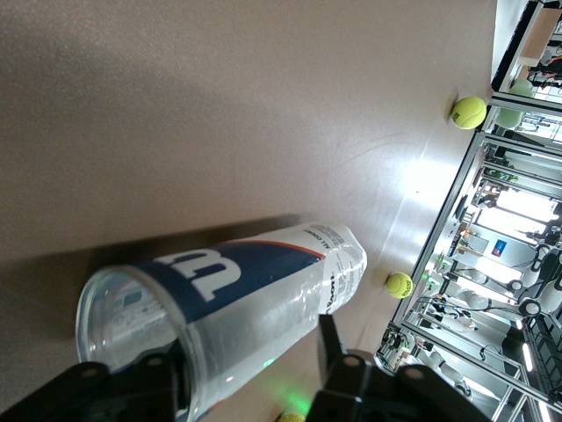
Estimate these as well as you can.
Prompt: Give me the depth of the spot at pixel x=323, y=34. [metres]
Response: 0.229 meters

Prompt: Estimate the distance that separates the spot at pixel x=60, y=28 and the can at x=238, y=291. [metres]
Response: 0.115 meters

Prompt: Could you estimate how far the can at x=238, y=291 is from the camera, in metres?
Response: 0.153 meters

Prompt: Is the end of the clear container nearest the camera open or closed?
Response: It appears open.

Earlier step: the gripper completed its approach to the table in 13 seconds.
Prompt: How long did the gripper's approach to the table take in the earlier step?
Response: 13 seconds

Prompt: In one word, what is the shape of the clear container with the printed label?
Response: Cylindrical

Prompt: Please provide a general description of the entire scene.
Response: A black gripper is positioned at a clear plastic container with a dark blue and white label, which lies on a smooth brownish-grey tabletop. Several yellow-green balls rest towards the edges of the surface. Beyond the table is a brightly lit workspace with metal framing and robotic equipment.

